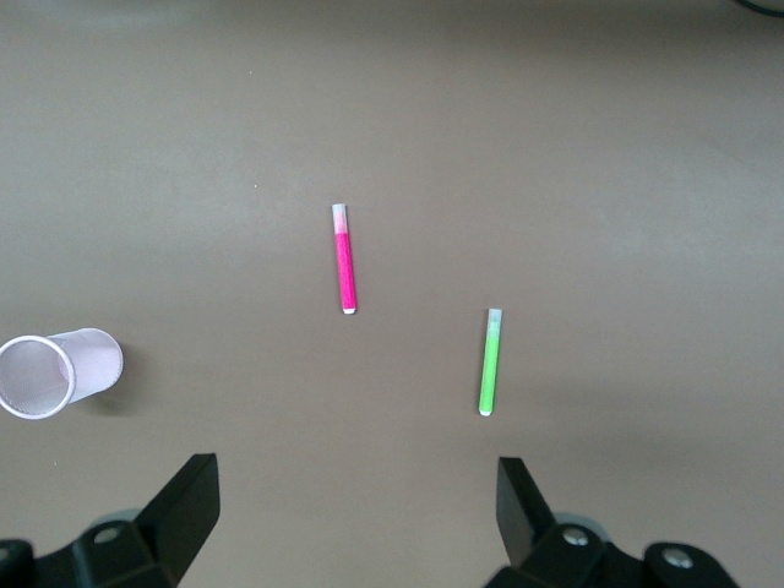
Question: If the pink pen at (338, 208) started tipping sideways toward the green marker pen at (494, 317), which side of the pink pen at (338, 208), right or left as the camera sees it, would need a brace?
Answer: right

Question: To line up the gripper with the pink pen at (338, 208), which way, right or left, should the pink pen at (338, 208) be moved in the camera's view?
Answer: right

